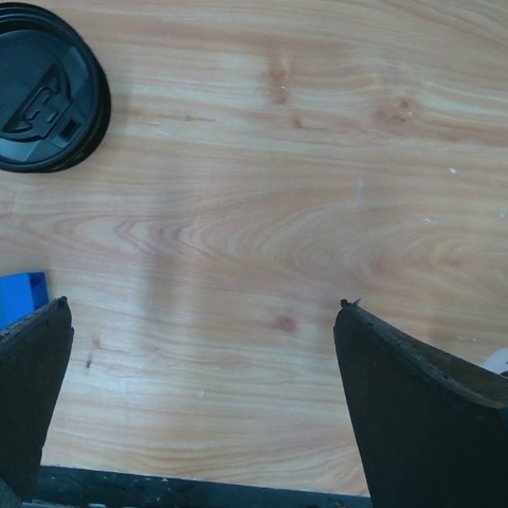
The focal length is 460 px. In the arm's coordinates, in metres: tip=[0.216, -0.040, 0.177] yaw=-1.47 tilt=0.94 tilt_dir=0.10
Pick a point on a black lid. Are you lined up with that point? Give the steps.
Black lid: pixel (19, 87)
Spot straight below the gripper: (200, 295)
Offset right in the image ~ -0.107 m
Offset up in the image ~ 0.121 m
Image right, in the arm's axes = (cos(yaw), sin(yaw)) = (cos(-1.47), sin(-1.47)) = (0.101, -0.995)
Image up, in the arm's axes = (-sin(yaw), cos(yaw)) = (0.995, 0.101)
Move = offset right * image right + offset up * image up = -0.107 * (0.101, -0.995) + 0.121 * (0.995, 0.101) = (0.110, 0.119) m
New position = tip + move = (0.216, -0.040) + (0.110, 0.119) = (0.326, 0.079) m
Length of the move = sqrt(0.110**2 + 0.119**2) = 0.162 m
Lined up (within 0.02 m)? 0.162 >= 0.02, so no
